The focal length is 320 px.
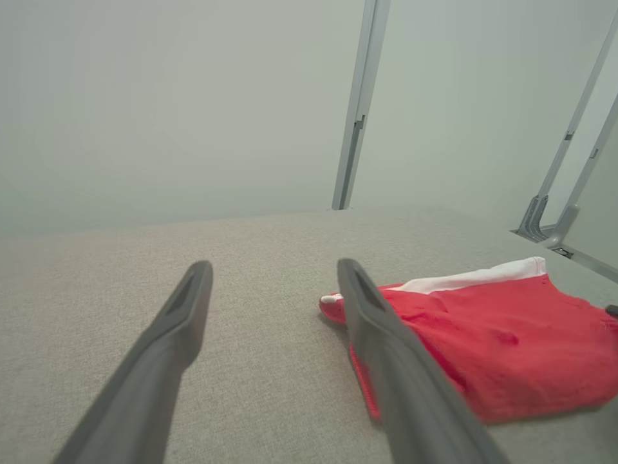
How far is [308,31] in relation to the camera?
699mm

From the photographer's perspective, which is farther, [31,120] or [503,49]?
[503,49]

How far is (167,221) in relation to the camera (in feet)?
2.418

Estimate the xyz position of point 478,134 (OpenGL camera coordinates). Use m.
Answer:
(0.534, 0.308, -1.057)

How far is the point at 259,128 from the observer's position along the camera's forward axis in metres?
0.743

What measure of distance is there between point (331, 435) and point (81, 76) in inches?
27.34

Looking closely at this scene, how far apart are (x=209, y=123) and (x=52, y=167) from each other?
0.327 metres

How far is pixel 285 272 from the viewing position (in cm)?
34.7

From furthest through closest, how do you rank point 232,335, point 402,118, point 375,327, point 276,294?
1. point 402,118
2. point 276,294
3. point 232,335
4. point 375,327

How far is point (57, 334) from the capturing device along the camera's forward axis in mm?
225

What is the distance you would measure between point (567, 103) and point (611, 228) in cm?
46.1

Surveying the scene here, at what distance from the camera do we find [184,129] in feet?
2.196

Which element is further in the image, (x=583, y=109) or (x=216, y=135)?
(x=583, y=109)

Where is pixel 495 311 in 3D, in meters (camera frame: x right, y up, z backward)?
(0.177, -0.076, -0.313)

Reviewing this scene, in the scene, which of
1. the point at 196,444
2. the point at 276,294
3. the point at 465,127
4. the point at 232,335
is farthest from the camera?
the point at 465,127

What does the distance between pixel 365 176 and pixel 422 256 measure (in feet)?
1.820

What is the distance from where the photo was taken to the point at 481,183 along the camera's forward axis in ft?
3.863

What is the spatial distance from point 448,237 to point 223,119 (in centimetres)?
51.4

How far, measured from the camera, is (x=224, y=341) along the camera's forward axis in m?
0.246

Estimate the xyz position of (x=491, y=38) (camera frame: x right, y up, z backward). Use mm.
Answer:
(498, 528, -912)

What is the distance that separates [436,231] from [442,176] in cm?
62.4

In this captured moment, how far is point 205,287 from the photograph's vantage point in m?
0.086

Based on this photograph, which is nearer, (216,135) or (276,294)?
(276,294)
